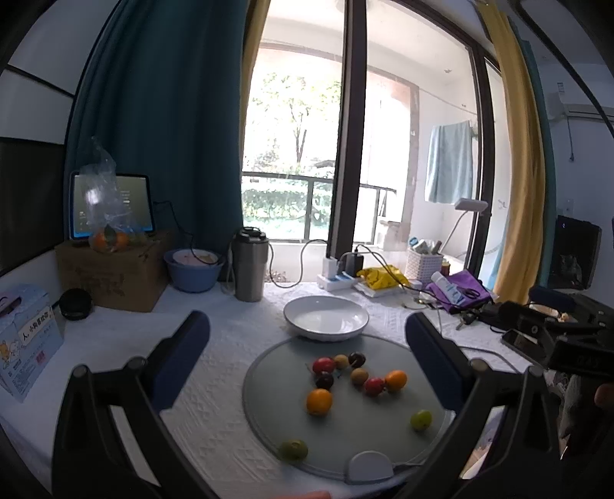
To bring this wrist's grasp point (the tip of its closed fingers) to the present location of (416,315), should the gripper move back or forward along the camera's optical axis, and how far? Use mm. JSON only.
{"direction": "back", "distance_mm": 29}

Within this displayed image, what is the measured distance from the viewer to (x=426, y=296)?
1.918ft

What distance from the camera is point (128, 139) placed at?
446mm

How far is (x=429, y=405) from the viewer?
245 mm

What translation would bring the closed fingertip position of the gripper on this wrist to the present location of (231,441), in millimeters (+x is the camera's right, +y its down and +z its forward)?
(-82, 186, 59)

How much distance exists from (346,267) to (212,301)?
41.0 cm

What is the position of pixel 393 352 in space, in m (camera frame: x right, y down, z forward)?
(0.165, 0.195, 0.380)

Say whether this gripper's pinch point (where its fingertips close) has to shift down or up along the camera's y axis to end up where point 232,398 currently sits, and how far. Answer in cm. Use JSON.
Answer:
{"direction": "down", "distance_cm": 16.8}

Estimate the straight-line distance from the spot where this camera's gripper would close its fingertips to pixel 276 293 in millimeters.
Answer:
497

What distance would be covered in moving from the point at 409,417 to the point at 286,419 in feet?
0.54

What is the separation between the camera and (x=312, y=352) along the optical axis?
378 mm

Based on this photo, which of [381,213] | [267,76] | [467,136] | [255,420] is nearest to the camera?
[255,420]

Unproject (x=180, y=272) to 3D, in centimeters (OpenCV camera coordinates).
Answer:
(-28.5, 5.8, 48.9)

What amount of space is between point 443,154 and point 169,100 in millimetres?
1933

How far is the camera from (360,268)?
695mm

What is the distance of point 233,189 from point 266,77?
2.111ft

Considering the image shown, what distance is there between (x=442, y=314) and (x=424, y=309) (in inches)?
2.05

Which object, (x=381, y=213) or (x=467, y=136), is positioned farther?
(x=381, y=213)

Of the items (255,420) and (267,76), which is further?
(267,76)

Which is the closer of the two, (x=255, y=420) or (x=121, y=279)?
(x=255, y=420)

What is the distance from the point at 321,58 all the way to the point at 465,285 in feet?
3.49

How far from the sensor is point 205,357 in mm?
327

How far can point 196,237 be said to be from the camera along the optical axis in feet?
2.06

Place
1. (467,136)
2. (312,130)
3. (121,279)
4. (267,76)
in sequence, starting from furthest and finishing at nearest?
1. (467,136)
2. (312,130)
3. (267,76)
4. (121,279)

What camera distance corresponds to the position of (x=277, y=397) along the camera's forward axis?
270mm

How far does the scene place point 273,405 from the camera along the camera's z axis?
256 mm

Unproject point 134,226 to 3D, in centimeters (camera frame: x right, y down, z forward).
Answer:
(-36.1, -4.4, 40.2)
